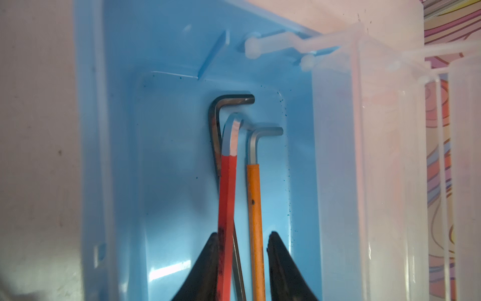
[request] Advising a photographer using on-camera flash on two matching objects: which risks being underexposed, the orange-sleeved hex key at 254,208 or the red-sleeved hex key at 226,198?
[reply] The orange-sleeved hex key.
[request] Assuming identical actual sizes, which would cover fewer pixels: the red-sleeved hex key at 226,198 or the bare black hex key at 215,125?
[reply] The bare black hex key.
